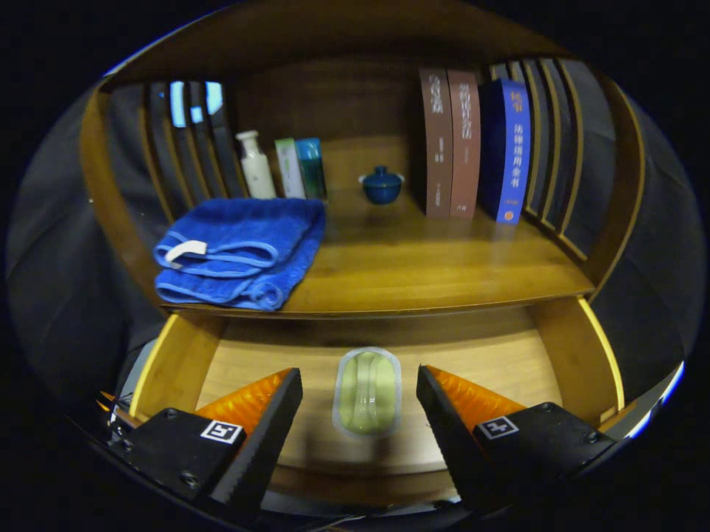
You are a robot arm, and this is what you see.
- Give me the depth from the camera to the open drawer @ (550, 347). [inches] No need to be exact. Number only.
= 9
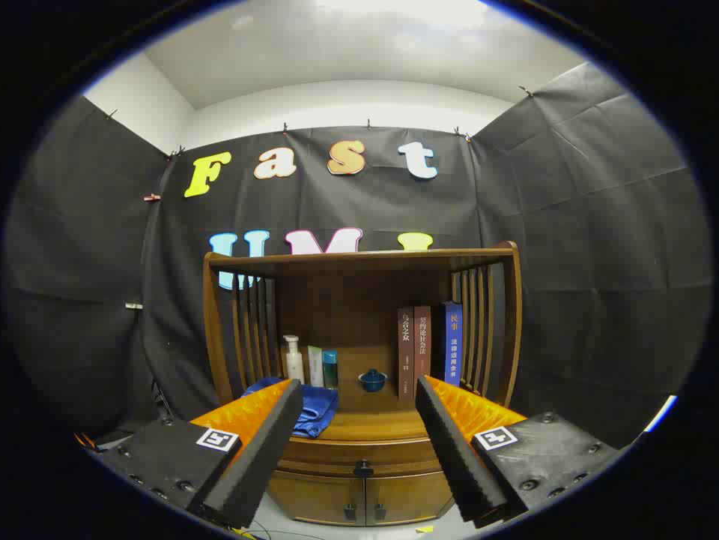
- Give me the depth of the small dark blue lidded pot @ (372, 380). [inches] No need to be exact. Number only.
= 22
